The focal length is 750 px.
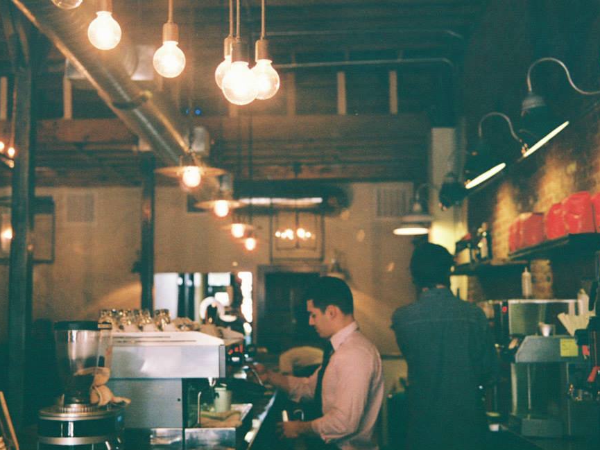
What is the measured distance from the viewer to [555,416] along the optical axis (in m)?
4.10

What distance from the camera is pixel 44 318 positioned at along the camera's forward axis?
1228cm

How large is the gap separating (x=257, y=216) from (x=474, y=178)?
6.50 meters

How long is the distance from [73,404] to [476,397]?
166 cm

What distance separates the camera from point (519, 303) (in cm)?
463

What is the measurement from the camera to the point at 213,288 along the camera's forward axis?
12.8m

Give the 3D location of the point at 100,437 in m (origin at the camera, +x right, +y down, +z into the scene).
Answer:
(-0.69, 0.74, 2.58)

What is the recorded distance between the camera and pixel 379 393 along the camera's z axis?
3.34 meters

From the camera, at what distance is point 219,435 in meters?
3.38

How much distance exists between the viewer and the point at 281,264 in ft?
40.3

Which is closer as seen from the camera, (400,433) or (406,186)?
(400,433)

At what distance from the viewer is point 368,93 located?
974cm

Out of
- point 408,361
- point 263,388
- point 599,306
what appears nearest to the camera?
point 599,306

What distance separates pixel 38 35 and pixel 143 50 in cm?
82

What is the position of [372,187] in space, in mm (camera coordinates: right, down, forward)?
(1190, -618, 12316)

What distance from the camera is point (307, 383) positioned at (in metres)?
4.18

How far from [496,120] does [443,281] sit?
4.11m

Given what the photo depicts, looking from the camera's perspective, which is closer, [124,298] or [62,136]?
[62,136]

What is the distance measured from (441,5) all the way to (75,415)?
5.78m

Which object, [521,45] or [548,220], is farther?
[521,45]

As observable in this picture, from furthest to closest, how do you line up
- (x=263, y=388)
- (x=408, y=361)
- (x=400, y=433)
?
(x=400, y=433), (x=263, y=388), (x=408, y=361)

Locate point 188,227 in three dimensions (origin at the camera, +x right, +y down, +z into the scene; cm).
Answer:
(-185, 5, 1236)

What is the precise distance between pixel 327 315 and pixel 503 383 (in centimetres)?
192
